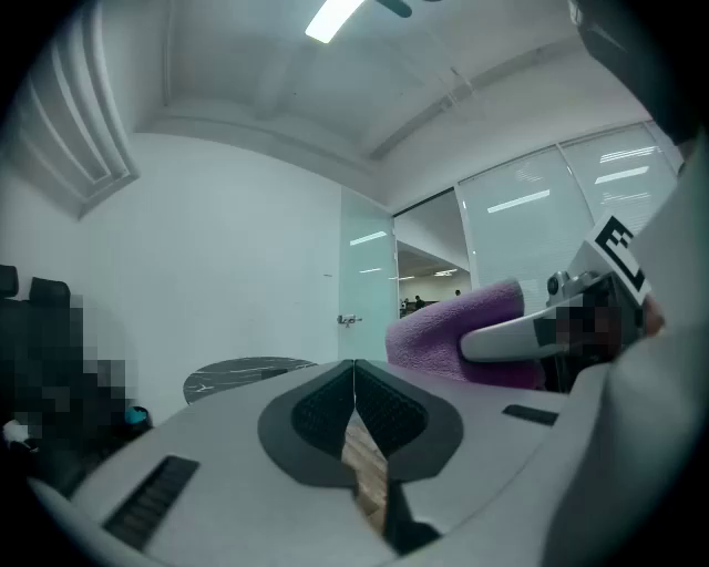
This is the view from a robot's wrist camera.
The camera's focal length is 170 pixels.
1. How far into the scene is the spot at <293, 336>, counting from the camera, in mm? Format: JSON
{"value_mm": 1293}
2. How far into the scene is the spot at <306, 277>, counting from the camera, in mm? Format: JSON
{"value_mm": 1435}
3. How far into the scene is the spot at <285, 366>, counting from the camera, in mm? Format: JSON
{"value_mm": 987}
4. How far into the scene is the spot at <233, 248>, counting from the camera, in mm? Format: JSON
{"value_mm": 1108}
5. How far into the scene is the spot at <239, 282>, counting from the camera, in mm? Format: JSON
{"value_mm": 1118}
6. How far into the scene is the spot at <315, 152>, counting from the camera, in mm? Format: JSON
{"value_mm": 1693}
